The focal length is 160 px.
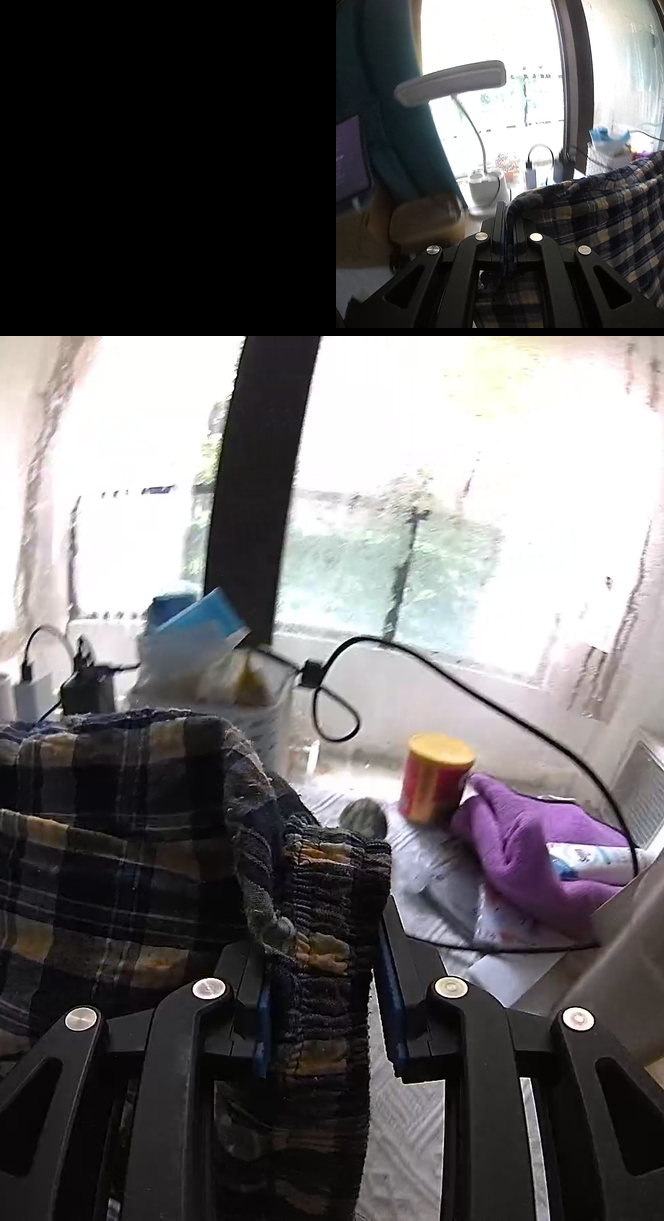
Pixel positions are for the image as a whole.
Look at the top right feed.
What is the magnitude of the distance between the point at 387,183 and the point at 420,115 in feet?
0.491

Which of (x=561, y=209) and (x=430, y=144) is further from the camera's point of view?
(x=430, y=144)

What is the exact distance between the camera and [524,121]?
376 mm

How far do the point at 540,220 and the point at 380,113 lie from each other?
0.934ft

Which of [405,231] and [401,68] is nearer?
[401,68]

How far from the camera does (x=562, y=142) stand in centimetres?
42.8

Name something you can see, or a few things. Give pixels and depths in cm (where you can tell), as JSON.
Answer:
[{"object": "white basket", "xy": [608, 154], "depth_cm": 27.2}, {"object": "white desk lamp", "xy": [452, 80], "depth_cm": 15.1}, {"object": "pants", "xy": [623, 217]}]

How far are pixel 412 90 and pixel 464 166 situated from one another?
0.246 m

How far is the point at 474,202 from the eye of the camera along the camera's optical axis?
0.340 meters

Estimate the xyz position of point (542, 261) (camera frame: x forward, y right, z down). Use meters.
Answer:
(0.062, 0.020, 0.046)

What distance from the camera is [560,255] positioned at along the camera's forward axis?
2.42 inches

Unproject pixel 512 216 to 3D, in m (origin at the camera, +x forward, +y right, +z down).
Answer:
(0.102, 0.008, 0.036)

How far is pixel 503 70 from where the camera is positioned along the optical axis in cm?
15.3

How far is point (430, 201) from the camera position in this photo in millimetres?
285

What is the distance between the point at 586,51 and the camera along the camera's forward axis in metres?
0.274

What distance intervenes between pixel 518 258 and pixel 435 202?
255 mm

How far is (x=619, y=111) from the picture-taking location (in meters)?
0.396

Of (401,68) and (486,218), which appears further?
(486,218)
